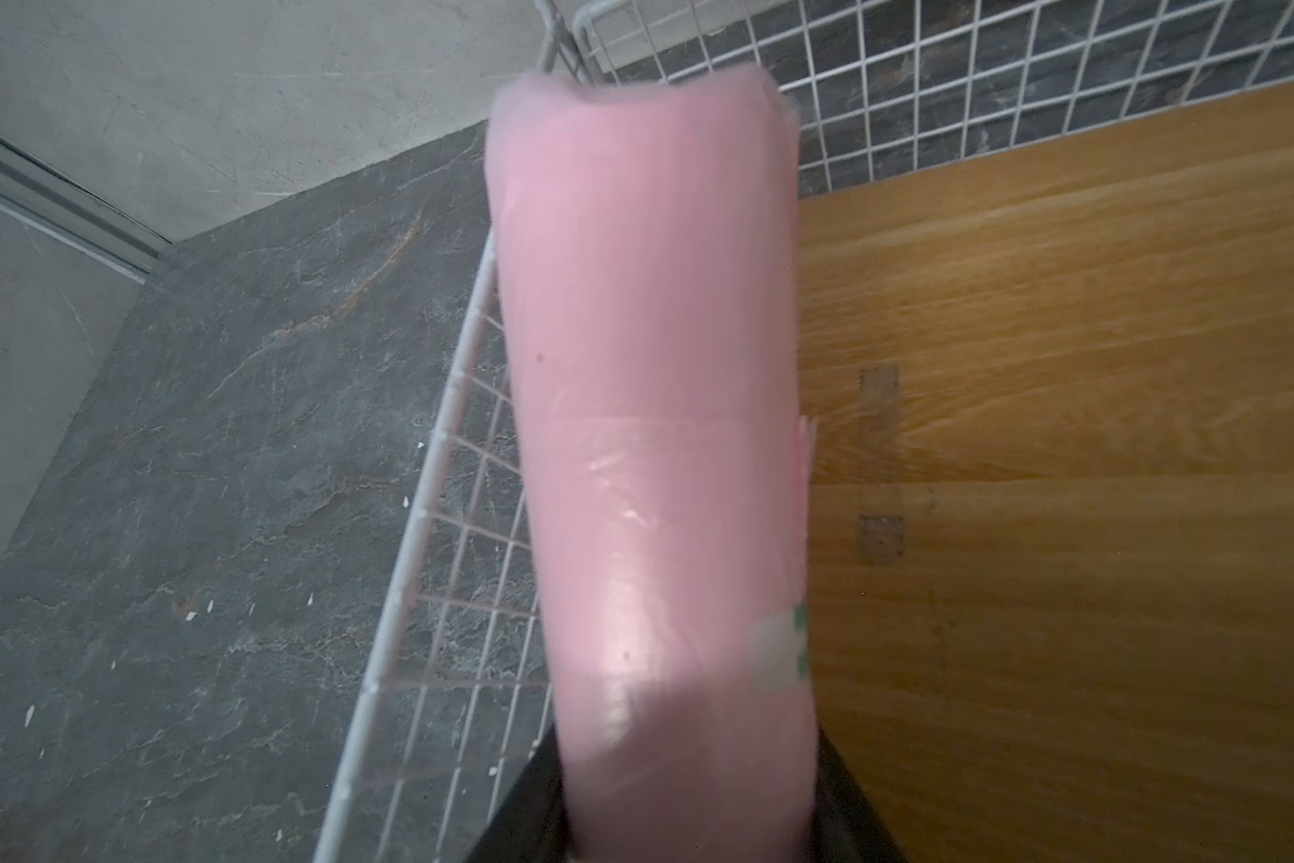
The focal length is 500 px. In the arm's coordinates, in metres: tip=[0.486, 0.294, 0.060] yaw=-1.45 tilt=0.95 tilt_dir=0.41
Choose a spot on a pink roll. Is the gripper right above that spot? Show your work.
Pink roll: pixel (643, 183)
Going straight down, the gripper lands at: (697, 740)
Error right in the picture ≈ 0.017 m, ignoring height (the point only appears left of the landing spot because of the viewpoint)
Error up in the picture ≈ 0.060 m
Picture right, in the arm's axes = (cos(yaw), sin(yaw)) = (cos(-1.45), sin(-1.45)) = (0.121, -0.993)
Picture up, in the arm's axes = (-sin(yaw), cos(yaw)) = (0.993, 0.121)
Move = error right · picture right + error up · picture up = 0.017 · (0.121, -0.993) + 0.060 · (0.993, 0.121) = (0.062, -0.010) m
Target = tip + move = (0.486, 0.294) + (0.062, -0.010) = (0.548, 0.284) m
Length of the move = √(0.062² + (-0.010)²) = 0.063 m
Lined up (within 0.02 m)? 0.063 ≥ 0.02, so no
